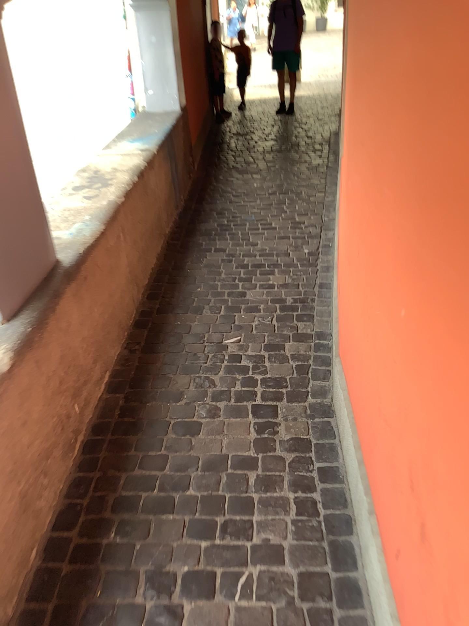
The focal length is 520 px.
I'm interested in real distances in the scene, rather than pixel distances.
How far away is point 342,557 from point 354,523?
10 cm

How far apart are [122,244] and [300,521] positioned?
161 centimetres

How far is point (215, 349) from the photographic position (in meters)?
2.48

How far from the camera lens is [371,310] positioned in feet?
4.55

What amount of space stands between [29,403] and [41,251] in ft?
1.92

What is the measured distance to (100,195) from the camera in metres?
2.69

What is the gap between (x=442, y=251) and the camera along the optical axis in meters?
0.81

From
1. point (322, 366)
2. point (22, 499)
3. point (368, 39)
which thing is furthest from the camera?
point (322, 366)

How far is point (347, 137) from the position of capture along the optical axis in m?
1.58

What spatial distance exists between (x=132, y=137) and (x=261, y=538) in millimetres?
3143

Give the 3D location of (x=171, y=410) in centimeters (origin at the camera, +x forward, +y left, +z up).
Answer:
(212, 26, -43)

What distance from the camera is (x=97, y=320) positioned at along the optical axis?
7.29 feet

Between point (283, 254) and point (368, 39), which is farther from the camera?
point (283, 254)

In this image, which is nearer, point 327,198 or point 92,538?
point 92,538

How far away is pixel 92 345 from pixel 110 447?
0.43 meters

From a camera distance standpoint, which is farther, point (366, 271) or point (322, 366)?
point (322, 366)

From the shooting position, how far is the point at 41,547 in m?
1.61

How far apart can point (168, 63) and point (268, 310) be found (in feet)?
9.37

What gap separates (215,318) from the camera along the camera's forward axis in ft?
8.98

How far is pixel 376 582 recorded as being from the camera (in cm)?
138

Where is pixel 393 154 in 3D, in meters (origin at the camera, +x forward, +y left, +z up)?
(1.08, -0.33, 0.32)

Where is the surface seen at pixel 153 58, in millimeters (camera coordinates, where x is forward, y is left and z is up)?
(4512, 693, 2155)

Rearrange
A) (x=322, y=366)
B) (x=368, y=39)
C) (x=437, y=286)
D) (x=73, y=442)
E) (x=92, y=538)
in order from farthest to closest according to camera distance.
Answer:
1. (x=322, y=366)
2. (x=73, y=442)
3. (x=92, y=538)
4. (x=368, y=39)
5. (x=437, y=286)
